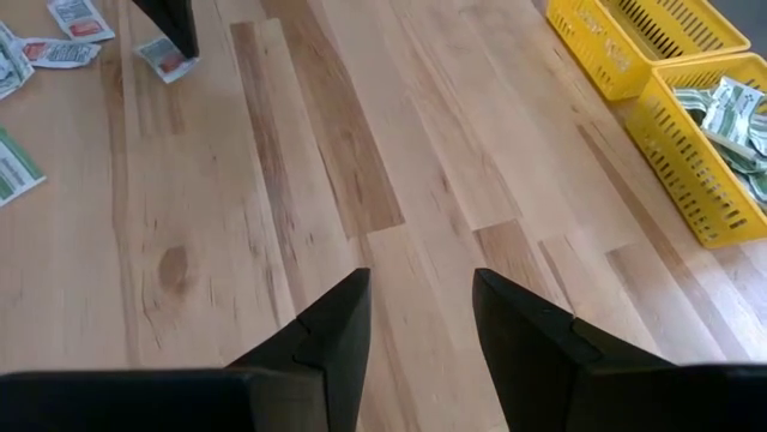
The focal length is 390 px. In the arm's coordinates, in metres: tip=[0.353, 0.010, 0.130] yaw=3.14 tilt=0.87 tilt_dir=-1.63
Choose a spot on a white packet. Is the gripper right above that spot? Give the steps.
White packet: at (80, 22)
Spot straight below the gripper: (395, 363)
Error right in the image ≈ -0.269 m
Error up in the image ≈ 0.265 m
Image right, in the arm's axes = (cos(yaw), sin(yaw)) = (cos(3.14), sin(3.14)) = (-1.000, 0.002)
Image up, in the arm's axes = (-sin(yaw), cos(yaw)) = (-0.002, -1.000)
Move = error right × image right + error up × image up = -0.269 × (-1.000, 0.002) + 0.265 × (-0.002, -1.000) = (0.268, -0.266) m
Goal = tip + move = (0.353, 0.010) + (0.268, -0.266) = (0.621, -0.256) m
Length of the move = √(0.268² + (-0.266)²) = 0.378 m
Lined up (within 0.02 m)? 0.378 ≥ 0.02, so no
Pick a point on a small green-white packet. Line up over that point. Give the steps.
Small green-white packet: at (22, 175)
Spot straight below the gripper: (395, 363)
Error right in the image ≈ -0.251 m
Error up in the image ≈ 0.112 m
Image right, in the arm's axes = (cos(yaw), sin(yaw)) = (cos(3.14), sin(3.14)) = (-1.000, 0.002)
Image up, in the arm's axes = (-sin(yaw), cos(yaw)) = (-0.002, -1.000)
Move = error right × image right + error up × image up = -0.251 × (-1.000, 0.002) + 0.112 × (-0.002, -1.000) = (0.251, -0.113) m
Goal = tip + move = (0.353, 0.010) + (0.251, -0.113) = (0.604, -0.103) m
Length of the move = √(0.251² + (-0.113)²) = 0.275 m
Lined up to begin with (within 0.02 m)? 0.275 ≥ 0.02, so no
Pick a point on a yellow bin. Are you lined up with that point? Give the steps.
Yellow bin: at (635, 48)
Spot straight below the gripper: (395, 363)
Error right in the image ≈ 0.189 m
Error up in the image ≈ 0.232 m
Image right, in the arm's axes = (cos(yaw), sin(yaw)) = (cos(3.14), sin(3.14)) = (-1.000, 0.002)
Image up, in the arm's axes = (-sin(yaw), cos(yaw)) = (-0.002, -1.000)
Move = error right × image right + error up × image up = 0.189 × (-1.000, 0.002) + 0.232 × (-0.002, -1.000) = (-0.189, -0.232) m
Goal = tip + move = (0.353, 0.010) + (-0.189, -0.232) = (0.164, -0.222) m
Length of the move = √((-0.189)² + (-0.232)²) = 0.299 m
Lined up (within 0.02 m)? 0.299 ≥ 0.02, so no
